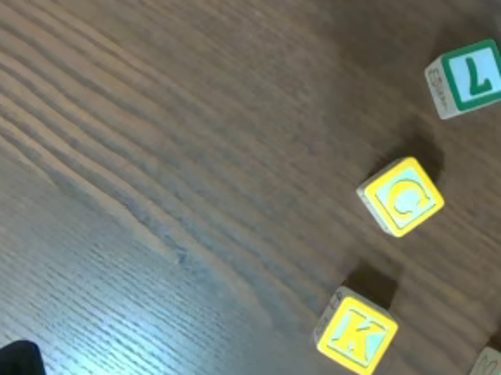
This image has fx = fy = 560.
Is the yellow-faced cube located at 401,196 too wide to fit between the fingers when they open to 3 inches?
no
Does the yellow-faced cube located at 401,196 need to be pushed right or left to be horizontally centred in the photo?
left
